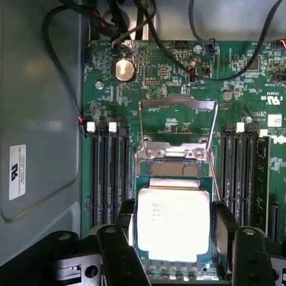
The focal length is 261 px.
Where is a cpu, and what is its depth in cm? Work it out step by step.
Location: (173, 223)
Edges: (171, 260), (174, 189)
Span in the image = √((174 − 171)² + (260 − 189)²) = 71 px
Actual span ≈ 3.8 cm
Depth = focal length × actual span / span in the image = 261 × 3.8 / 71 = 14.0 cm
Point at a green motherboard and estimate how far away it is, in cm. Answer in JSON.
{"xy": [252, 88], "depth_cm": 24.6}
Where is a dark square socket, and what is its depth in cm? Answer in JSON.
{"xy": [170, 168], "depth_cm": 24.7}
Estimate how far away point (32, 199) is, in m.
0.166
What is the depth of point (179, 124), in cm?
25.0
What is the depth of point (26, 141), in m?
0.158
